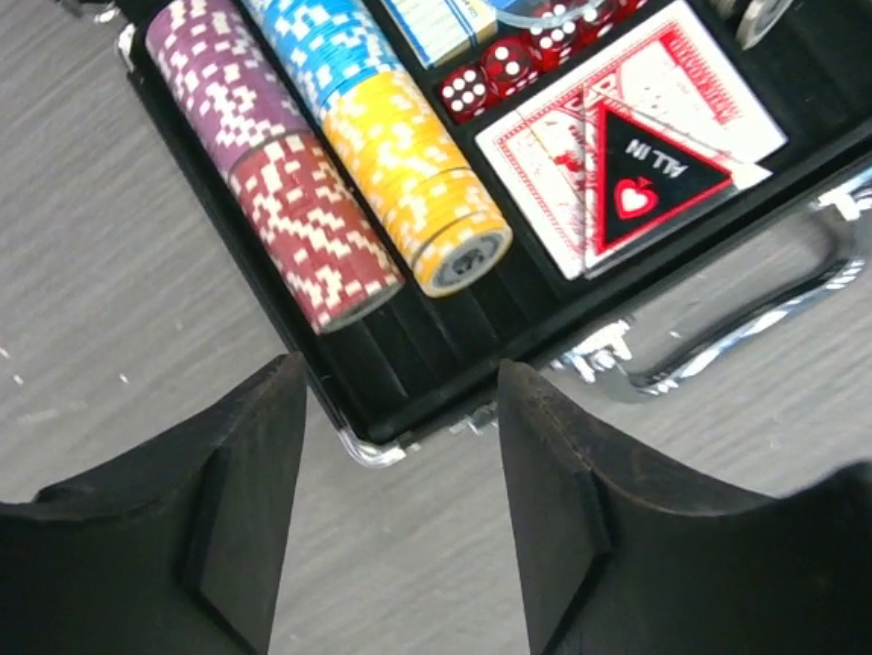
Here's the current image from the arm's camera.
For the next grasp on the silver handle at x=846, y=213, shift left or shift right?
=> right
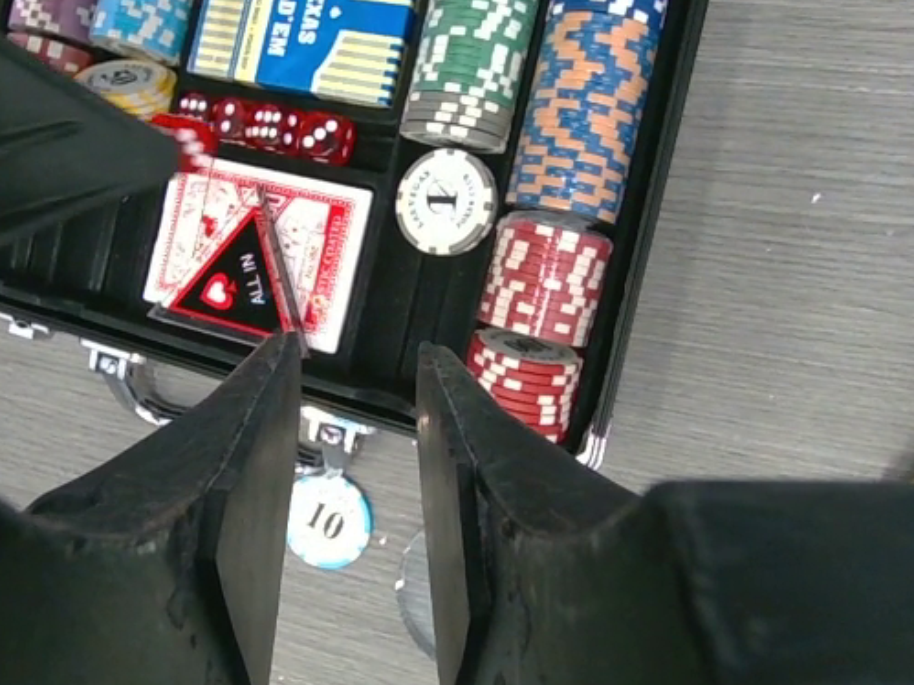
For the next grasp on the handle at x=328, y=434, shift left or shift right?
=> left
